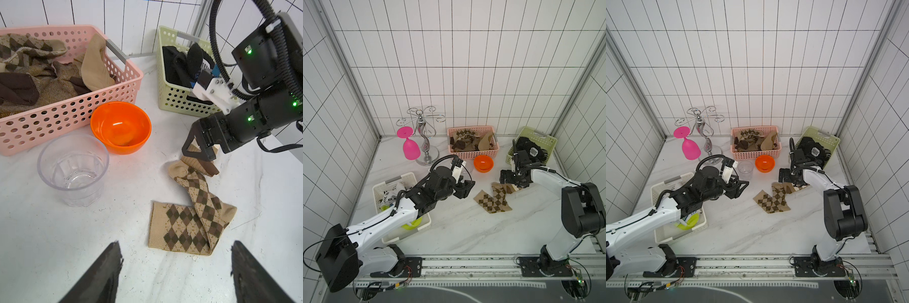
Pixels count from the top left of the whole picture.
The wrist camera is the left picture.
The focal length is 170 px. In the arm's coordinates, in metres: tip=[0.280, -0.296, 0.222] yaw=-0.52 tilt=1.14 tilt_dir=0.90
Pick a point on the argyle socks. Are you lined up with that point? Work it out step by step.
Argyle socks: at (181, 227)
Spot straight below the gripper: (126, 273)
Offset right in the picture ≈ 0.087 m
Offset up in the picture ≈ 0.065 m
Picture right, in the arm's axes = (cos(yaw), sin(yaw)) = (cos(-0.52), sin(-0.52)) = (0.868, -0.497)
Picture up, in the arm's axes = (-sin(yaw), cos(yaw)) = (0.497, 0.868)
Move = offset right × picture right + offset up × picture up = 0.087 × (0.868, -0.497) + 0.065 × (0.497, 0.868) = (0.108, 0.013) m
Goal = tip + move = (0.280, -0.296) + (0.108, 0.013) = (0.388, -0.283) m
Distance to move = √(0.108² + 0.013²) = 0.109 m
Lined up (within 0.02 m)? 0.109 ≥ 0.02, so no
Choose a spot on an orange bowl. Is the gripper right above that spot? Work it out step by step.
Orange bowl: at (120, 125)
Spot straight below the gripper: (126, 273)
Offset right in the picture ≈ -0.051 m
Offset up in the picture ≈ 0.244 m
Picture right, in the arm's axes = (cos(yaw), sin(yaw)) = (cos(-0.52), sin(-0.52)) = (0.868, -0.497)
Picture up, in the arm's axes = (-sin(yaw), cos(yaw)) = (0.497, 0.868)
Move = offset right × picture right + offset up × picture up = -0.051 × (0.868, -0.497) + 0.244 × (0.497, 0.868) = (0.077, 0.237) m
Goal = tip + move = (0.280, -0.296) + (0.077, 0.237) = (0.357, -0.059) m
Distance to move = √(0.077² + 0.237²) = 0.249 m
Lined up (within 0.02 m)? 0.249 ≥ 0.02, so no
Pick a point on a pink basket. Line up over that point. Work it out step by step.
Pink basket: at (139, 76)
Spot straight below the gripper: (126, 273)
Offset right in the picture ≈ -0.032 m (as if seen from straight overhead; perspective puts the point's pixel right of the landing spot)
Offset up in the picture ≈ 0.324 m
Picture right, in the arm's axes = (cos(yaw), sin(yaw)) = (cos(-0.52), sin(-0.52)) = (0.868, -0.497)
Picture up, in the arm's axes = (-sin(yaw), cos(yaw)) = (0.497, 0.868)
Move = offset right × picture right + offset up × picture up = -0.032 × (0.868, -0.497) + 0.324 × (0.497, 0.868) = (0.133, 0.297) m
Goal = tip + move = (0.280, -0.296) + (0.133, 0.297) = (0.413, 0.001) m
Distance to move = √(0.133² + 0.297²) = 0.325 m
Lined up before moving (within 0.02 m)? 0.325 ≥ 0.02, so no
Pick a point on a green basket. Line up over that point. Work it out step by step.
Green basket: at (171, 96)
Spot straight below the gripper: (126, 273)
Offset right in the picture ≈ 0.053 m
Offset up in the picture ≈ 0.340 m
Picture right, in the arm's axes = (cos(yaw), sin(yaw)) = (cos(-0.52), sin(-0.52)) = (0.868, -0.497)
Picture up, in the arm's axes = (-sin(yaw), cos(yaw)) = (0.497, 0.868)
Move = offset right × picture right + offset up × picture up = 0.053 × (0.868, -0.497) + 0.340 × (0.497, 0.868) = (0.215, 0.269) m
Goal = tip + move = (0.280, -0.296) + (0.215, 0.269) = (0.495, -0.027) m
Distance to move = √(0.215² + 0.269²) = 0.344 m
Lined up before moving (within 0.02 m)? 0.344 ≥ 0.02, so no
